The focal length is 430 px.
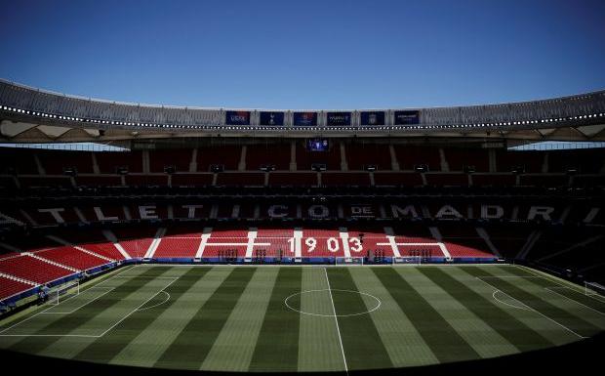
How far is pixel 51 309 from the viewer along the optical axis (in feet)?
96.5

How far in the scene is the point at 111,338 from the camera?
23.8m

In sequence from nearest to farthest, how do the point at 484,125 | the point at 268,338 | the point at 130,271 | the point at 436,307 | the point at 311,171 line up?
the point at 268,338
the point at 436,307
the point at 130,271
the point at 484,125
the point at 311,171

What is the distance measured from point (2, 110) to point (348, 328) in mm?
33423

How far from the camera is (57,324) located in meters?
26.1

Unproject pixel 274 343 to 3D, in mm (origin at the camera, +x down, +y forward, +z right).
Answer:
(8338, 23125, -1495)

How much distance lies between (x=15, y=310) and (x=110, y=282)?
28.5 feet

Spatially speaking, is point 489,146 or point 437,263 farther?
point 489,146

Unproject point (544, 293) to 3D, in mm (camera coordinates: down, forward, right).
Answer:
(8105, 33094, 18650)

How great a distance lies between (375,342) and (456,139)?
4379 cm

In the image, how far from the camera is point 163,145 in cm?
6150

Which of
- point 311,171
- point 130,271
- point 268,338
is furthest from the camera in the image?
point 311,171

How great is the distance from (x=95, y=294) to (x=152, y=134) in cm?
2807

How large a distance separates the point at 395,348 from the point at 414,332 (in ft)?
9.01

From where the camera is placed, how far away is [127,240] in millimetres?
48938

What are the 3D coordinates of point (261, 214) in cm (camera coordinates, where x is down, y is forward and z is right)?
(336, 5481, -528)

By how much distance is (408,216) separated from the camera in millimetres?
54094

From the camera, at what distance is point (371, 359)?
68.5ft

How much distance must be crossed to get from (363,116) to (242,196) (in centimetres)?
1851

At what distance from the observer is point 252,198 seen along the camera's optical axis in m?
55.5

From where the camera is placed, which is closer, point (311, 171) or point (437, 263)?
point (437, 263)

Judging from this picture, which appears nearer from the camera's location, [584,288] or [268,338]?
[268,338]

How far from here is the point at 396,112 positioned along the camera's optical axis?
54000mm
